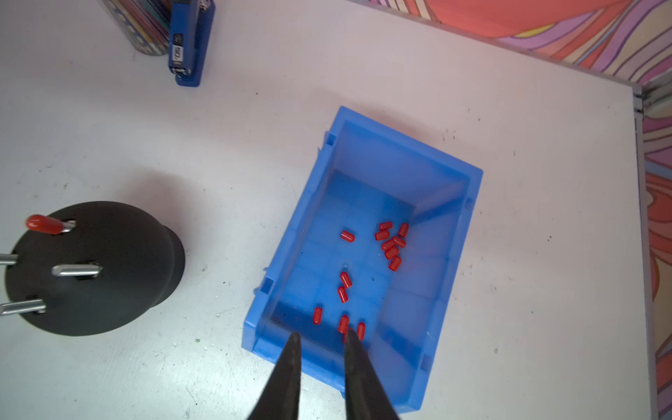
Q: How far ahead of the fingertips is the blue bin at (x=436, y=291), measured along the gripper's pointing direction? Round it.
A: About 10 centimeters along the axis.
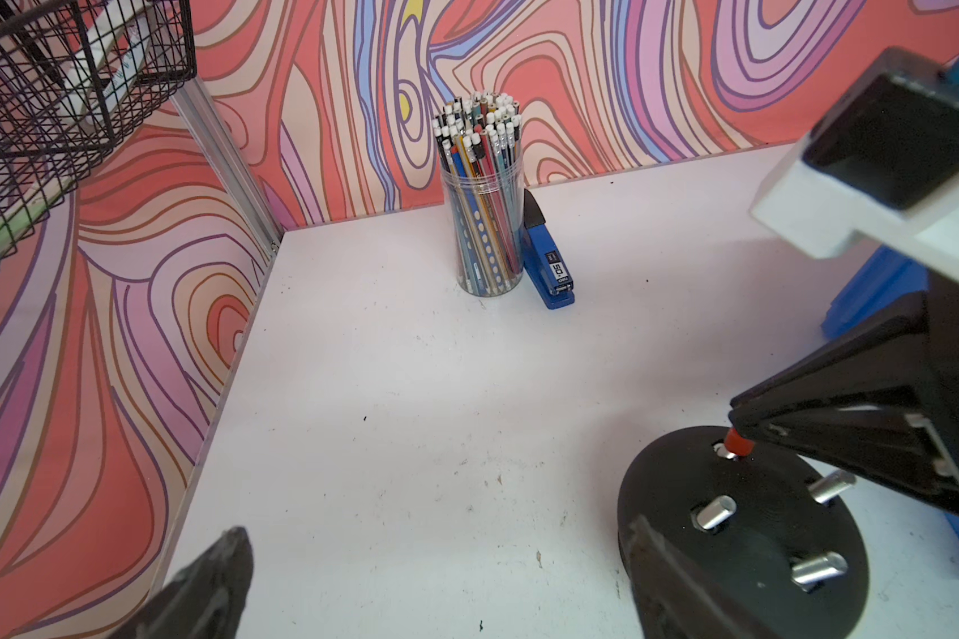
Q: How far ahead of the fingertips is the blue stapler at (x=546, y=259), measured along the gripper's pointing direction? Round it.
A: About 36 centimeters along the axis.
